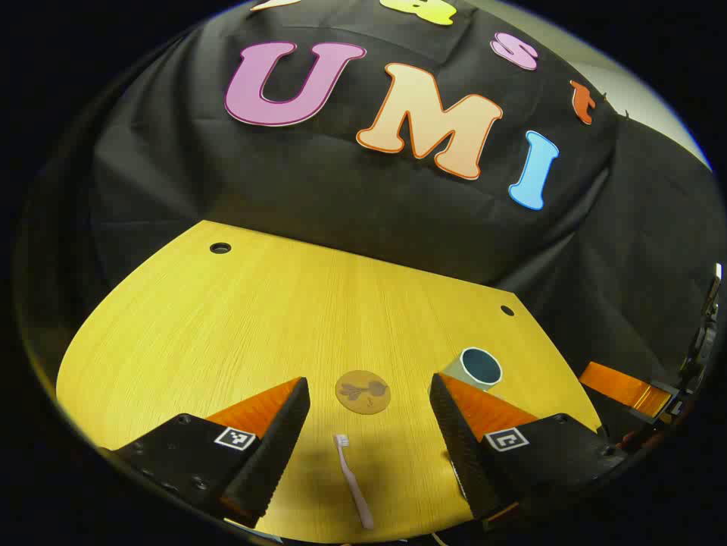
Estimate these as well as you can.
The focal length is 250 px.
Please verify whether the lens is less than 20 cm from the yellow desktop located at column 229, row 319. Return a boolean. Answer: false
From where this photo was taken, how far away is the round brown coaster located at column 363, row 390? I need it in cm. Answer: Depth: 31.4 cm.
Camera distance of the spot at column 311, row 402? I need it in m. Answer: Maybe 0.276 m.
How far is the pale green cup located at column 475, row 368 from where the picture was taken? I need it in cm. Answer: About 30.6 cm.
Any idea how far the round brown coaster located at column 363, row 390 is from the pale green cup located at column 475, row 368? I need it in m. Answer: Straight line: 0.170 m.
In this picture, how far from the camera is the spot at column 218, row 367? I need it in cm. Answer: Around 27.1 cm.
